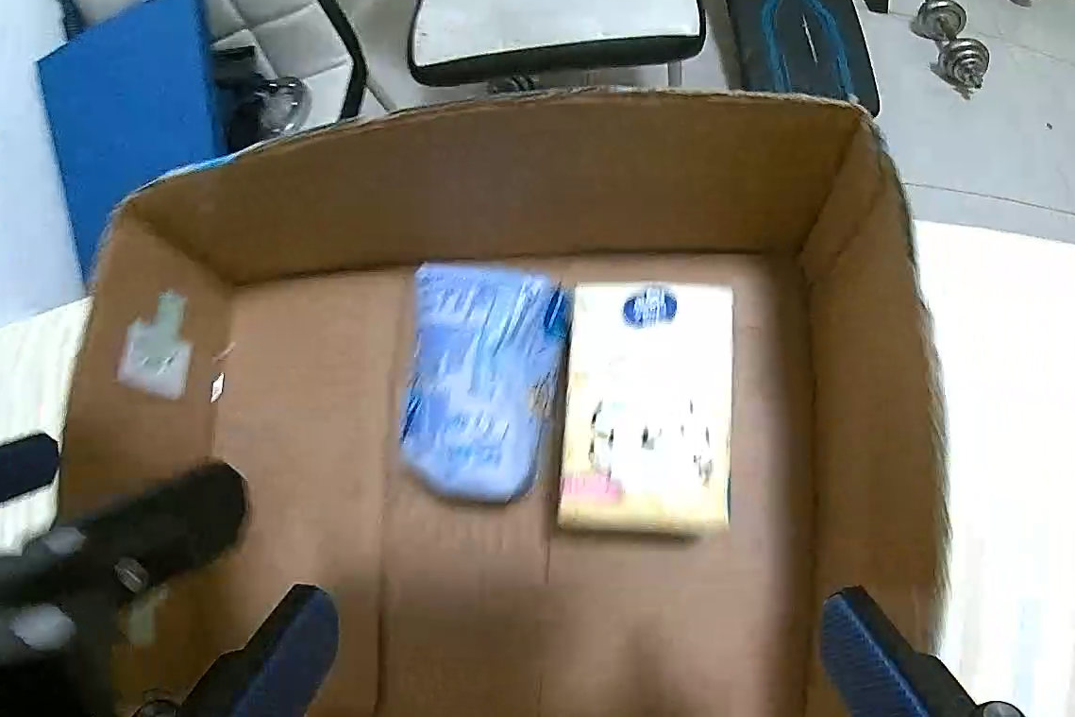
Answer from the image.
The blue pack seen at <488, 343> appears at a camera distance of 24.1 cm.
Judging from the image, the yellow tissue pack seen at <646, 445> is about 9.5 cm long.
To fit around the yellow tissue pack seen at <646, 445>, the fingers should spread 6.3 cm.
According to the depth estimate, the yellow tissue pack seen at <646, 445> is 21.4 cm from the camera.
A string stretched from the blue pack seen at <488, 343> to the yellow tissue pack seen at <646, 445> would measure 8.0 cm.
